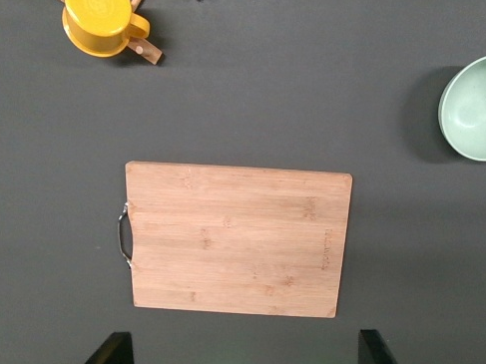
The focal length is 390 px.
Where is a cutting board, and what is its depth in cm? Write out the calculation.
Pixel: (240, 249)
Edge pixels: (132, 234), (344, 246)
Span in pixels = √((344 − 132)² + (246 − 234)²) = 212 px
True span ≈ 32.8 cm
Distance = focal length × true span ÷ span in pixels = 390 × 32.8 ÷ 212 = 60.3 cm
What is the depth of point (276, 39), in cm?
52.2
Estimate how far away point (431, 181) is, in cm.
57.7
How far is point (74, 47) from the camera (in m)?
0.53
